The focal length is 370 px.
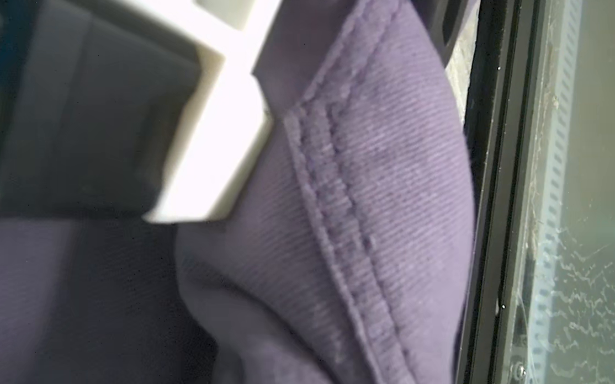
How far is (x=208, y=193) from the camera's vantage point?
74 mm

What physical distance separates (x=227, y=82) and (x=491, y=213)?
0.226m

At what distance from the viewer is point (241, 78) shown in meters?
0.067

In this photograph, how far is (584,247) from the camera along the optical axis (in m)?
0.331

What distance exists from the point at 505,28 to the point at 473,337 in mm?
199

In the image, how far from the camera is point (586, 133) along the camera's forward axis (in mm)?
328

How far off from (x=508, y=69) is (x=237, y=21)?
0.827 feet

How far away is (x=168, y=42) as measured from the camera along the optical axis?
0.057m

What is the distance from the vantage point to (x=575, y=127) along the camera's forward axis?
0.315 meters

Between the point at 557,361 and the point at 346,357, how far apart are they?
0.327 m

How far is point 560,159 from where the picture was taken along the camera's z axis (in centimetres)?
29.7

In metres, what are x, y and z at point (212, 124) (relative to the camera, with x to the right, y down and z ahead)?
(-0.016, -0.011, 0.067)

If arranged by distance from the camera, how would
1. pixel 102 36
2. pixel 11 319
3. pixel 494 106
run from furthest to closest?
1. pixel 494 106
2. pixel 11 319
3. pixel 102 36

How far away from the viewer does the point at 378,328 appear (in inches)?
2.73

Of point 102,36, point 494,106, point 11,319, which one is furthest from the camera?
point 494,106

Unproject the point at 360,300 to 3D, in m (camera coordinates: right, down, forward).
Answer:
(0.010, 0.019, 0.069)

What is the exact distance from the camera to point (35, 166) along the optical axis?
2.16 inches

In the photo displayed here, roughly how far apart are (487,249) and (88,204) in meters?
0.237

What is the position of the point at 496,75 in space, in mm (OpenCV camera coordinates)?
(131, -75, 243)

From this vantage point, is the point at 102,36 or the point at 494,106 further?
the point at 494,106

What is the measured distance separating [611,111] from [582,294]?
0.192 m
